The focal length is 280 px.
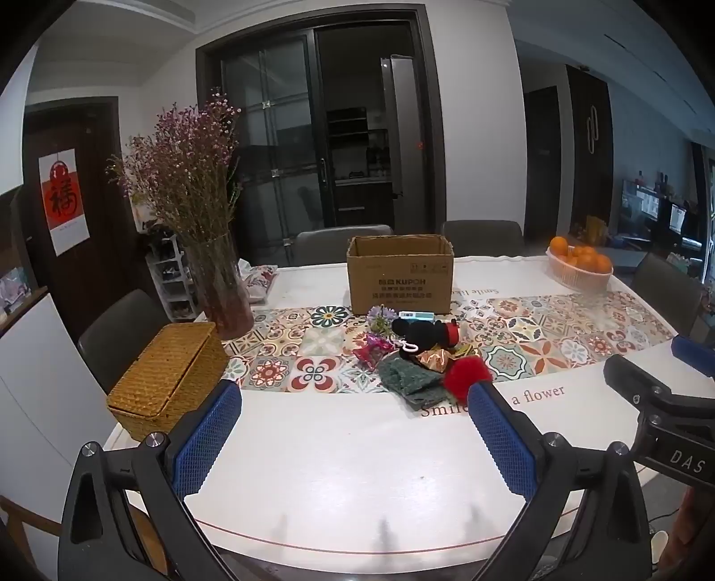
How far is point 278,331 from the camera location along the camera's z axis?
63.6cm

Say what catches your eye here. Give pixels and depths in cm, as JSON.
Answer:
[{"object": "closed wicker basket", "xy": [168, 380], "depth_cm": 36.9}]

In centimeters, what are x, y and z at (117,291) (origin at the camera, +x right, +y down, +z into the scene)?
(-160.7, -8.9, 135.2)

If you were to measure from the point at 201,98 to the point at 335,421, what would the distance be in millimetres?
2062

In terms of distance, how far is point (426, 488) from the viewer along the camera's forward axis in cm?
29.0

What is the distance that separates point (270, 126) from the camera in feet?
4.879

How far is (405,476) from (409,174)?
1.849 metres

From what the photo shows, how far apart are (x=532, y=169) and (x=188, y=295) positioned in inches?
143.51

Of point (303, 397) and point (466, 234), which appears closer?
point (303, 397)

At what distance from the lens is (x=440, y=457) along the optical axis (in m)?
0.326

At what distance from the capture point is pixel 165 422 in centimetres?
31.9

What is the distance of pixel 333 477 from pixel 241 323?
0.439 metres

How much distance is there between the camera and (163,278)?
1725mm

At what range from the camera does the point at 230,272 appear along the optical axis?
580mm

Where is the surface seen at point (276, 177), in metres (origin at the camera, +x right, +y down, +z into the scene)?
(-0.526, -0.858, 1.674)

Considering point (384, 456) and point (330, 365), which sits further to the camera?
point (330, 365)

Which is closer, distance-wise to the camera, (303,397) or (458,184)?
(303,397)

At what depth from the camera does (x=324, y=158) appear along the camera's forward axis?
1570 millimetres
